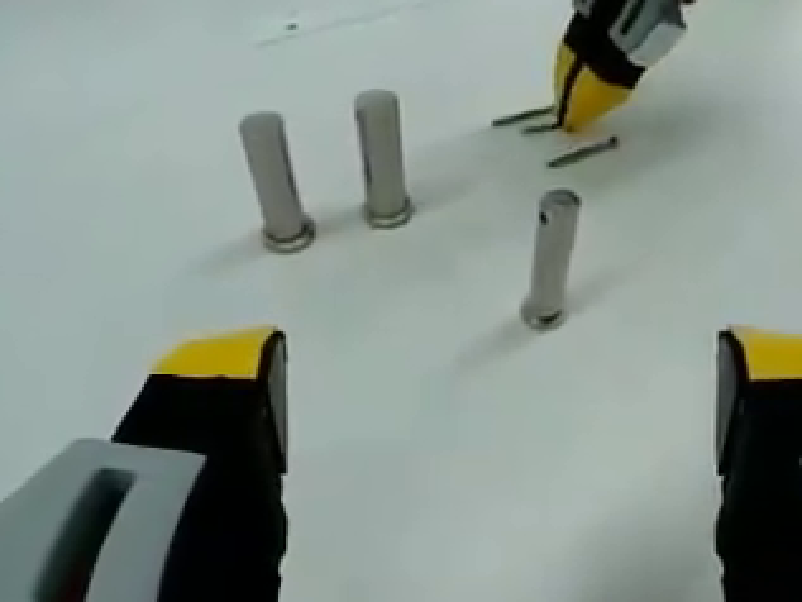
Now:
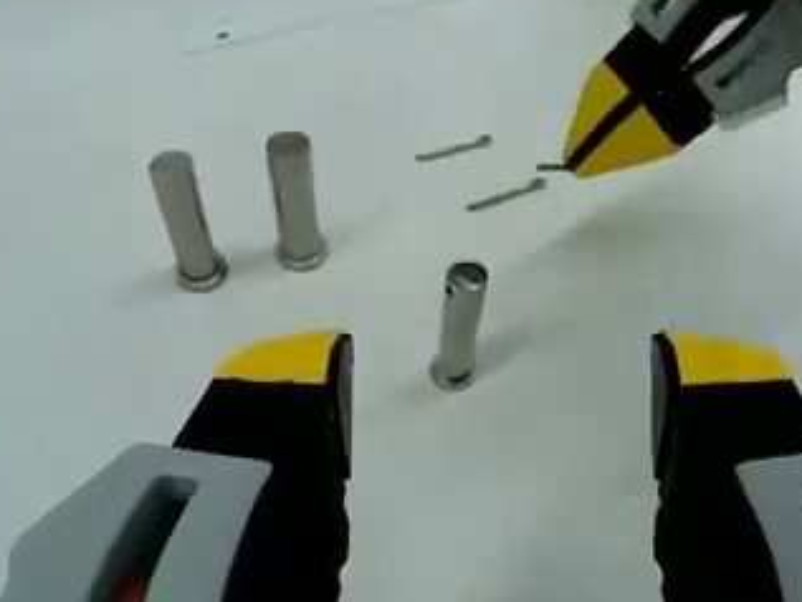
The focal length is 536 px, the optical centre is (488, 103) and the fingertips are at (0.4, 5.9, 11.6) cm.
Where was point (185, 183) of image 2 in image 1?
[276, 143]
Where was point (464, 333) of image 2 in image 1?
[555, 268]
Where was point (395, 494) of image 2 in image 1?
[487, 442]
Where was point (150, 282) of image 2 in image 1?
[233, 250]
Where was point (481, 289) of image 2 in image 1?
[573, 220]
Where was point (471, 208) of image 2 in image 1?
[553, 164]
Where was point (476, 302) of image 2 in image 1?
[568, 234]
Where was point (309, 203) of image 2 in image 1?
[397, 161]
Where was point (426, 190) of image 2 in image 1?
[505, 152]
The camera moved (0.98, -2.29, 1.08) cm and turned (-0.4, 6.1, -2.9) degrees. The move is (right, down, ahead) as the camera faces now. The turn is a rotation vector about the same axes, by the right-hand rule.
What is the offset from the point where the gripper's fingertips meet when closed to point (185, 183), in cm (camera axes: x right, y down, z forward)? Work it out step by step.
Same point in image 1: (276, 143)
Lens distortion: too large to triangulate
Estimated depth: about 18.7 cm
Right of the camera: about -12.1 cm
Down from the camera: about 3.2 cm
Offset = (right, down, depth) - fingertips = (-12.1, 3.2, 18.7) - (0.4, 5.9, 11.6) = (-12.5, -2.7, 7.1) cm
Between the fingers? no
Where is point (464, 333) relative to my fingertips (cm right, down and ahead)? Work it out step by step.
Same point in image 1: (555, 268)
Lens distortion: too large to triangulate
Estimated depth: about 17.7 cm
Right of the camera: about -0.9 cm
Down from the camera: about 8.1 cm
Offset = (right, down, depth) - fingertips = (-0.9, 8.1, 17.7) - (0.4, 5.9, 11.6) = (-1.3, 2.2, 6.1) cm
Between the fingers? no
